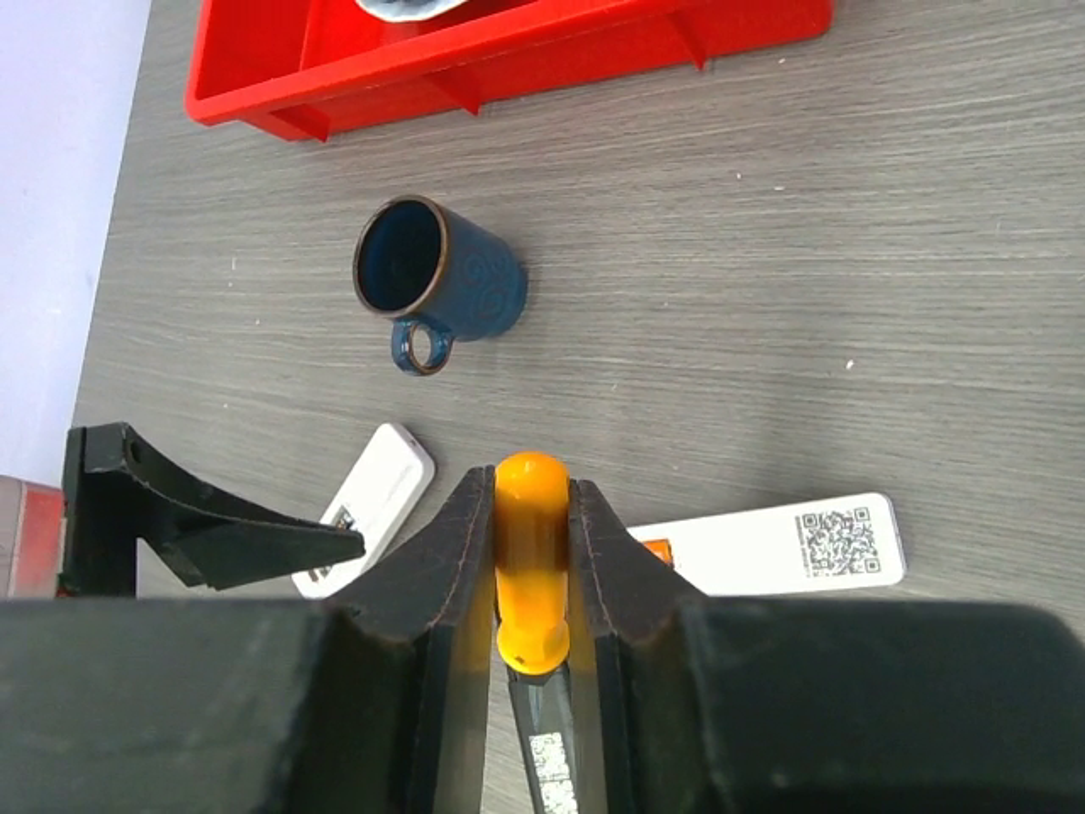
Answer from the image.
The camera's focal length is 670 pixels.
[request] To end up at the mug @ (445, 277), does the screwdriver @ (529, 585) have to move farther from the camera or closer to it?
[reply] farther
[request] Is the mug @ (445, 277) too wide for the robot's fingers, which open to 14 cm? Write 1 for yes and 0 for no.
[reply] 0
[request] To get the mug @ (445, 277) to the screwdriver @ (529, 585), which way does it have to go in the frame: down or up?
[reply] down
